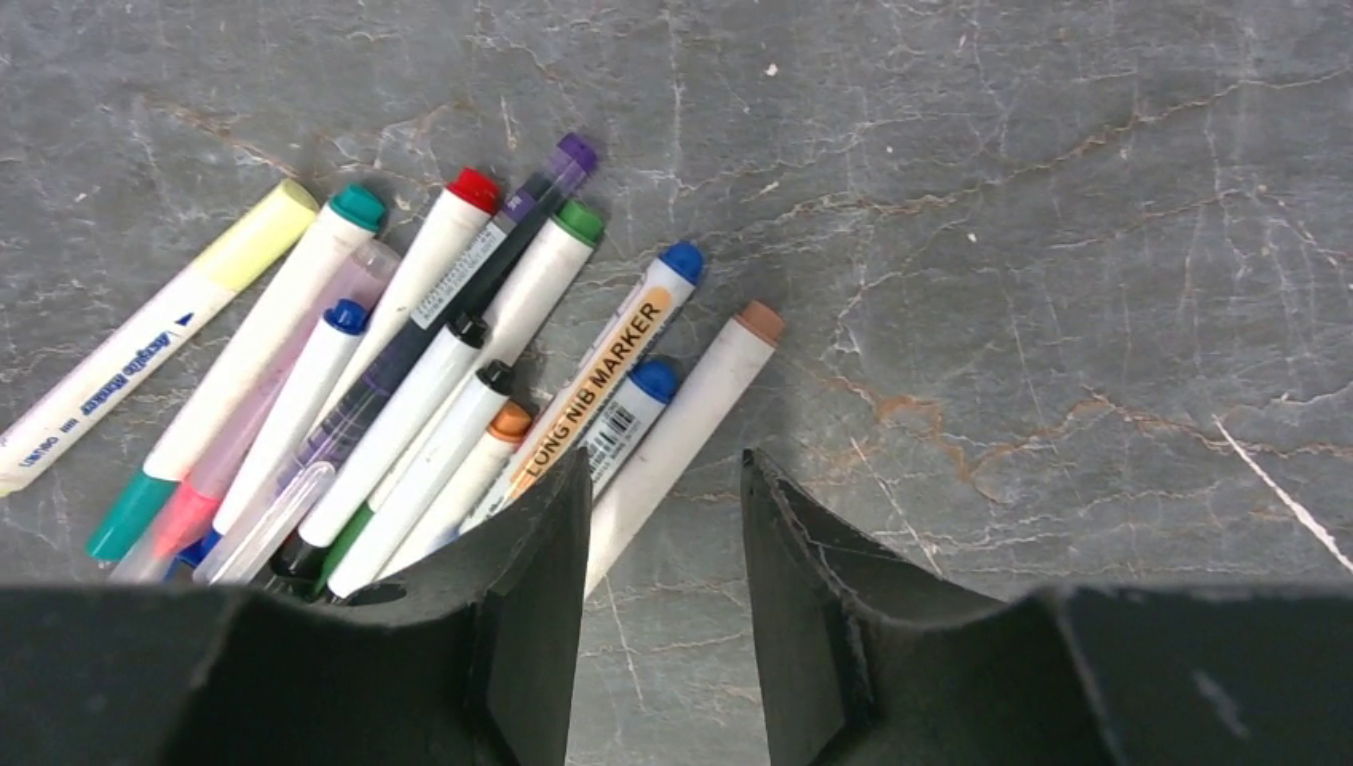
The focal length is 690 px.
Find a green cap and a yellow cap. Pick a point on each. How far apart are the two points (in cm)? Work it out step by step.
Green cap: at (142, 498), depth ≈ 18.0 cm
Yellow cap: at (265, 232), depth ≈ 16.8 cm
Gap across the image ≈ 7.8 cm
Depth gap = 18.0 - 16.8 = 1.2 cm
Total distance = sqrt(gap across the image^2 + depth gap^2) = sqrt(7.8^2 + 1.2^2) = 7.9 cm
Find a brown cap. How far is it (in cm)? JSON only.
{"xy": [509, 426], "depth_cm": 17.0}
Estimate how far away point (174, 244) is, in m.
0.18
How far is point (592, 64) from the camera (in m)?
0.17
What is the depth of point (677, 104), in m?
0.17
